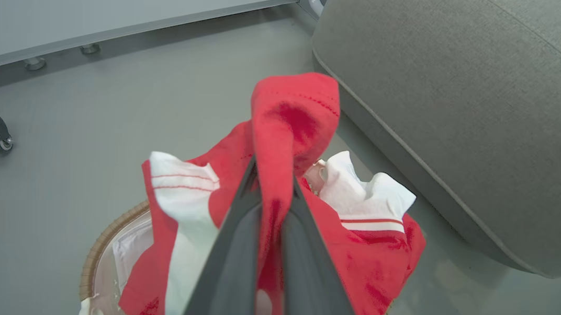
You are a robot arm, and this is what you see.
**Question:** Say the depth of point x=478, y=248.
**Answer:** 45.1 cm

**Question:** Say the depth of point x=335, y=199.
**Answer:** 31.6 cm

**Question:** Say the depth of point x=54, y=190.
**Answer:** 37.8 cm

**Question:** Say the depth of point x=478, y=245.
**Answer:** 44.3 cm

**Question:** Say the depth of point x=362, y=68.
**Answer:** 43.1 cm

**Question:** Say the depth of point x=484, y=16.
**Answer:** 30.1 cm

